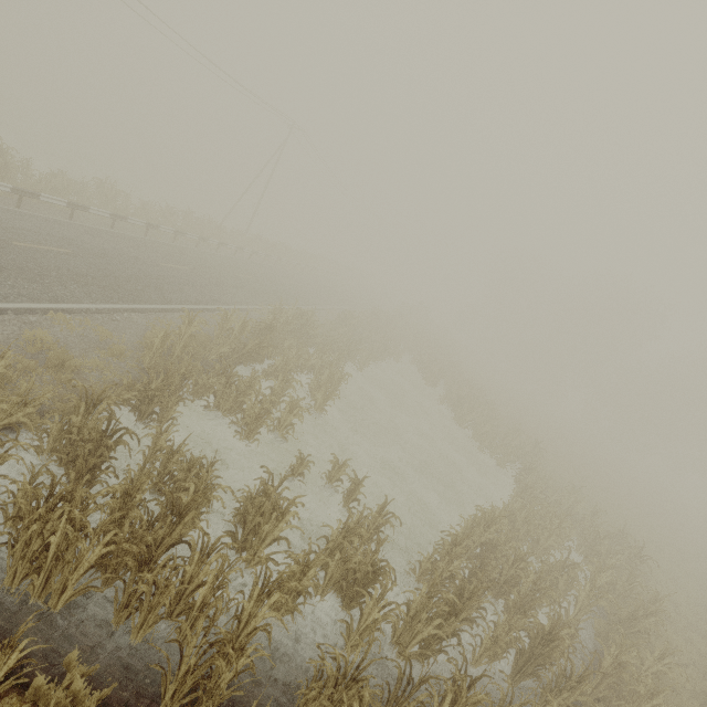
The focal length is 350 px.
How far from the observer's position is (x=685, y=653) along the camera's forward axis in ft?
38.4

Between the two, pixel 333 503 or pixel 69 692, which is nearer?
pixel 69 692

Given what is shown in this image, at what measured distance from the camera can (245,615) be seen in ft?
16.7

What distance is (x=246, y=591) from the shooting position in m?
6.57

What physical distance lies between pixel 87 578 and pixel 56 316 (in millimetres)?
7459

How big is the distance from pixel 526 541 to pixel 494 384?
28045mm

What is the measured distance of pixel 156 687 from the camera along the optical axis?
4.70 metres

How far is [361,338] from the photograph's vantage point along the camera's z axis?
24.7 metres

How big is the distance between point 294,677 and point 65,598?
3.61 meters

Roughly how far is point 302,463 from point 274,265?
26.4 meters

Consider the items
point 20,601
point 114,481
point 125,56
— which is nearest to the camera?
point 20,601

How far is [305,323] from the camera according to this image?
18.3 meters

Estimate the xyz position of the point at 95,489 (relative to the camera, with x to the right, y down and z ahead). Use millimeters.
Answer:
(-4960, 2623, 6797)

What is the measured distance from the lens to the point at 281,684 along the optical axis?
18.0ft

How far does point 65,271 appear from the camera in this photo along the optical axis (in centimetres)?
1175

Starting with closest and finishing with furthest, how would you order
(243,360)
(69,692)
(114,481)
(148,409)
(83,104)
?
(69,692) < (114,481) < (148,409) < (243,360) < (83,104)

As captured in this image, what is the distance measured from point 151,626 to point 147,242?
19061 mm

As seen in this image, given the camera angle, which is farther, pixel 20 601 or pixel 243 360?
pixel 243 360

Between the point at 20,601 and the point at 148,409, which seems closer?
the point at 20,601
